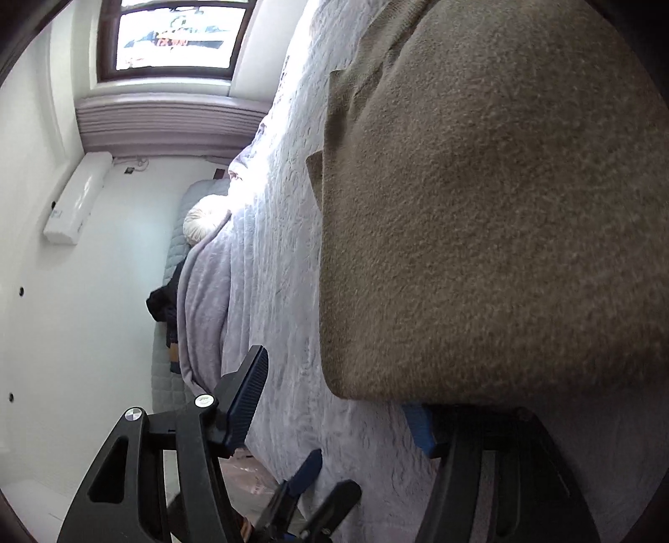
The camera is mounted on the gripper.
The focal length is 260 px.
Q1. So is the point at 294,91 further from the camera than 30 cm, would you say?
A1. yep

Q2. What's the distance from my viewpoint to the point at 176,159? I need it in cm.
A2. 176.3

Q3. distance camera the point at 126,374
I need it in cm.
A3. 111.3

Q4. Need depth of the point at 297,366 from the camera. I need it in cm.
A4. 24.8

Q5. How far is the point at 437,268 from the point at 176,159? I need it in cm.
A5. 242.4

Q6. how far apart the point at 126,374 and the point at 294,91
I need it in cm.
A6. 163.5

